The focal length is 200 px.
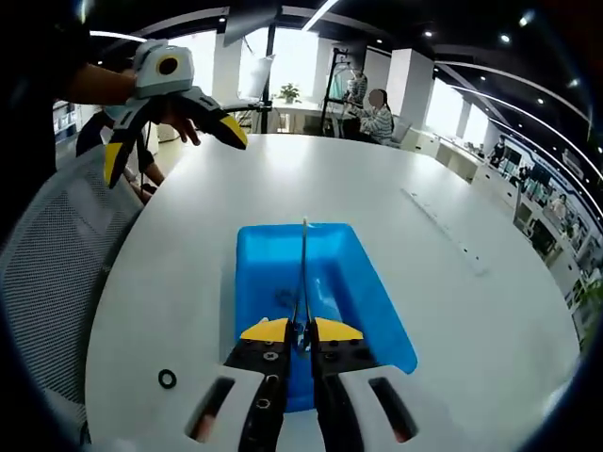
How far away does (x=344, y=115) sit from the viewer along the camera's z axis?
1.984 meters

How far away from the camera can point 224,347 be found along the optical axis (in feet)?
0.480

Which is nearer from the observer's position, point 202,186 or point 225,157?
point 202,186

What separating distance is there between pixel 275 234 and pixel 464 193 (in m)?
0.745

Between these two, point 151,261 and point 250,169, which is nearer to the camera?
point 151,261

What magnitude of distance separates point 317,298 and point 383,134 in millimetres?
2233

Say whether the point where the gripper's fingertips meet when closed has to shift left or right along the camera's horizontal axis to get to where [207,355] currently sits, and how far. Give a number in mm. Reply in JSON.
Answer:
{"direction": "left", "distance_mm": 88}

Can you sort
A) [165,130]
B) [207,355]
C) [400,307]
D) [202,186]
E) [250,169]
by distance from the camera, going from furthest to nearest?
[165,130] → [250,169] → [202,186] → [400,307] → [207,355]

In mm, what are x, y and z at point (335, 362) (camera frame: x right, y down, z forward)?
(13, 51, 65)

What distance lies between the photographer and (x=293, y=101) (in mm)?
2673

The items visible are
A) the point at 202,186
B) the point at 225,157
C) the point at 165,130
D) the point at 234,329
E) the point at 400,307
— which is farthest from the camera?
the point at 165,130

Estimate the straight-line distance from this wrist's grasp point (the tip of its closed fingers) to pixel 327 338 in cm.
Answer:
4.5

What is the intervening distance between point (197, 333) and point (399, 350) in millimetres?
175

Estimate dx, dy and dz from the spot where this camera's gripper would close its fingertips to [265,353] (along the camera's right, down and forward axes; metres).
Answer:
(-0.019, -0.012, -0.057)

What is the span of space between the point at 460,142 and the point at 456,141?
109mm

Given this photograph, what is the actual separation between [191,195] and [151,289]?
0.209m

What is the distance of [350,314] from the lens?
18.4 cm

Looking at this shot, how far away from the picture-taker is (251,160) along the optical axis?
1.582ft

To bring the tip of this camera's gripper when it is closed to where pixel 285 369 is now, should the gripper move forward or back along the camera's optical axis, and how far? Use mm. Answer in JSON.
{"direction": "back", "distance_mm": 62}

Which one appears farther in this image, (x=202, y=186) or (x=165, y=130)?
(x=165, y=130)

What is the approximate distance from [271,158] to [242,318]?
458 mm

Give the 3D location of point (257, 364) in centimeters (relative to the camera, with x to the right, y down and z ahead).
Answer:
(-1.7, 5.1, 6.2)

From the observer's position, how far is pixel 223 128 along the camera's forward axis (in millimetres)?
193

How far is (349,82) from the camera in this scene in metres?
1.552

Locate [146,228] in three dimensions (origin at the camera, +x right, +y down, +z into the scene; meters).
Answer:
(-0.249, -0.004, 0.247)

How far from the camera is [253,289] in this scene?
199mm

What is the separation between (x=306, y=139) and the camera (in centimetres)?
71.0
